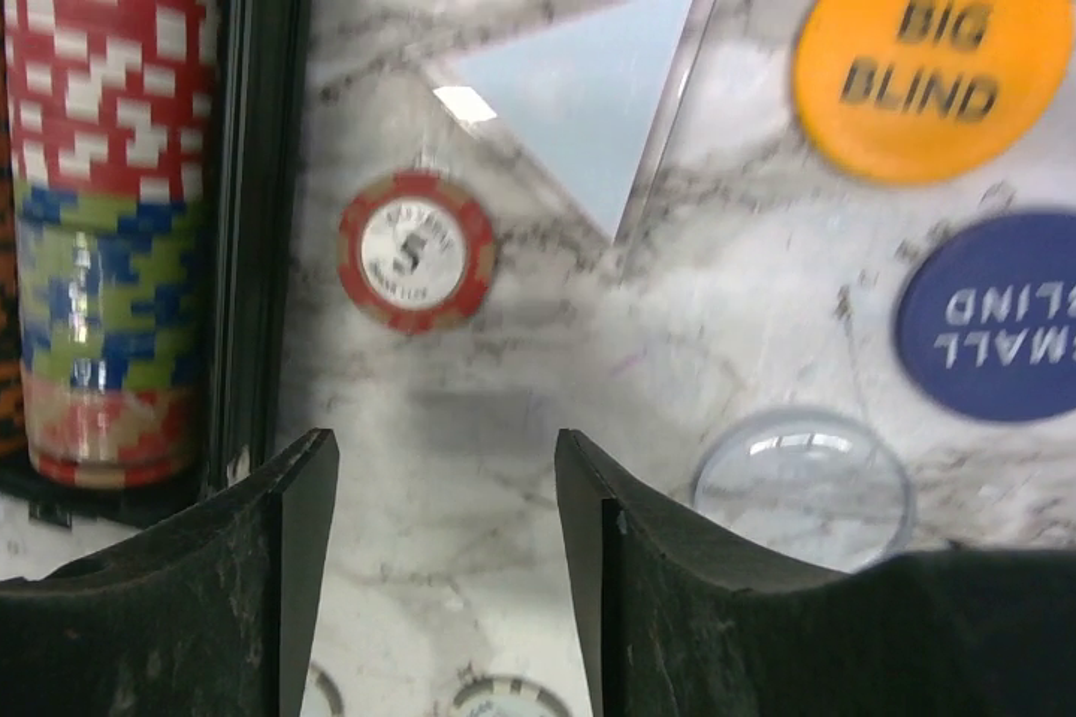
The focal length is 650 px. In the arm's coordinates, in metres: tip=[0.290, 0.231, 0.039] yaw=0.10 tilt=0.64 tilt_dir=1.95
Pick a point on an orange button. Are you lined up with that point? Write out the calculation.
Orange button: at (927, 78)
Spot straight below the gripper: (471, 409)
Offset right in the picture ≈ 0.095 m
Offset up in the picture ≈ 0.077 m
Picture right, in the arm's axes = (cos(yaw), sin(yaw)) = (cos(0.10), sin(0.10)) = (0.995, 0.100)
Picture up, in the arm's axes = (-sin(yaw), cos(yaw)) = (-0.100, 0.995)
Move = offset right × picture right + offset up × picture up = 0.095 × (0.995, 0.100) + 0.077 × (-0.100, 0.995) = (0.087, 0.086) m
New position = tip + move = (0.290, 0.231) + (0.087, 0.086) = (0.377, 0.317) m
Length of the move = √(0.087² + 0.086²) = 0.122 m
Lined up (within 0.02 m)? 0.122 ≥ 0.02, so no
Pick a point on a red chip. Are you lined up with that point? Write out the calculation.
Red chip: at (417, 235)
Spot straight below the gripper: (471, 409)
Offset right in the picture ≈ -0.013 m
Offset up in the picture ≈ 0.045 m
Picture right, in the arm's axes = (cos(yaw), sin(yaw)) = (cos(0.10), sin(0.10)) = (0.995, 0.100)
Picture up, in the arm's axes = (-sin(yaw), cos(yaw)) = (-0.100, 0.995)
Move = offset right × picture right + offset up × picture up = -0.013 × (0.995, 0.100) + 0.045 × (-0.100, 0.995) = (-0.017, 0.043) m
New position = tip + move = (0.290, 0.231) + (-0.017, 0.043) = (0.273, 0.274) m
Length of the move = √((-0.017)² + 0.043²) = 0.046 m
Lined up (within 0.02 m)? 0.046 ≥ 0.02, so no
